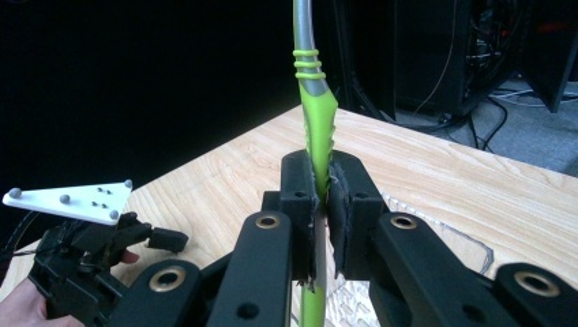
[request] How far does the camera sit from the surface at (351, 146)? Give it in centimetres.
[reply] 46.1 cm
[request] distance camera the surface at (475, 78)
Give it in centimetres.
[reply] 145.9 cm
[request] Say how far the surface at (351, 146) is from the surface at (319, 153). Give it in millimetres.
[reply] 375 mm
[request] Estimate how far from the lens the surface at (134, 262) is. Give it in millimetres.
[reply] 328 mm
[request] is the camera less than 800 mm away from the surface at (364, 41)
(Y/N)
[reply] N
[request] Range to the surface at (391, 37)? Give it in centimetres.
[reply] 130.8 cm
